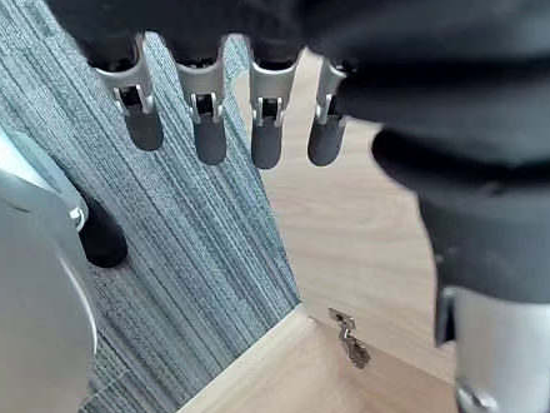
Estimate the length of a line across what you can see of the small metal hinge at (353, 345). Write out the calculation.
True span ~ 10.5 cm
Opposite edges: (337, 311), (364, 367)
Span in pixels = sqrt((364 - 337)**2 + (367 - 311)**2) = 62 px
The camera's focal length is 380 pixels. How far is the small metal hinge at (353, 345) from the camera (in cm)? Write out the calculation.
Depth = focal length * true span / span in pixels = 380 * 10.5 / 62 = 64.4 cm
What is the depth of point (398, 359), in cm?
53.2
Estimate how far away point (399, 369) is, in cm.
54.4
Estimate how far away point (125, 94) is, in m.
0.13
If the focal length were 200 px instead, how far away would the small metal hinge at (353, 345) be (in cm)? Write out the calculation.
Depth = focal length * true span / span in pixels = 200 * 10.5 / 62 = 33.9 cm
